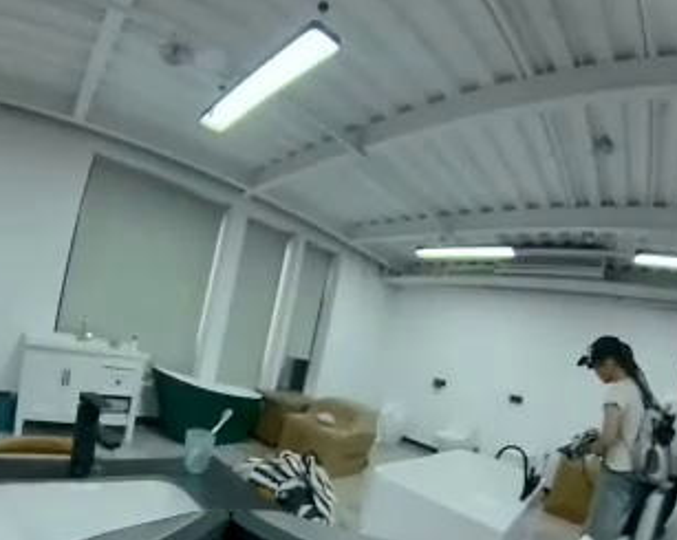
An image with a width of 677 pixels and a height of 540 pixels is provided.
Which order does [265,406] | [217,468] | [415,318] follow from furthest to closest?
[415,318]
[265,406]
[217,468]

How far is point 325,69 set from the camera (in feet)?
7.126

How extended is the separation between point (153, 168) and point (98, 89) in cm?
98.2

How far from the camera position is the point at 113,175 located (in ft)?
8.963

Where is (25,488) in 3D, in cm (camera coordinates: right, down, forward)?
(-55.3, 39.1, 33.6)

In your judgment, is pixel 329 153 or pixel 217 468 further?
pixel 329 153

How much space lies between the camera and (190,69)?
2.129m

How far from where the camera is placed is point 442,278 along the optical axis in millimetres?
4901

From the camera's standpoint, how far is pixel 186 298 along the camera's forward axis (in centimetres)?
324.2

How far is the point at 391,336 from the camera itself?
5.361m

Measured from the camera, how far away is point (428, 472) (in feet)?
5.874

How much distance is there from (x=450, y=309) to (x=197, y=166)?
382.4 cm

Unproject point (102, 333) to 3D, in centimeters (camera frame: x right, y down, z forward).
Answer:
(-214.4, 52.5, 250.4)

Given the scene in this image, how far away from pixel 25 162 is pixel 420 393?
5.465m

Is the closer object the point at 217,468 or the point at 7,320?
the point at 217,468

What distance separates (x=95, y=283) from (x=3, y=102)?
1.829 meters

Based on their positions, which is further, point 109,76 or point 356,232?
point 356,232

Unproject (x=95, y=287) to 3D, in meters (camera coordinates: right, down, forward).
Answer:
(-2.173, 0.072, 2.509)

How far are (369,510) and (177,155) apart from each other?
326.5 centimetres

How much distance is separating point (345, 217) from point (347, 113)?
1.965 meters

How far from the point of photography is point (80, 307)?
2.373m

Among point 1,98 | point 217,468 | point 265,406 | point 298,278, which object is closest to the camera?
point 217,468

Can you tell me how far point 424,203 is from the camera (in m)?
3.832
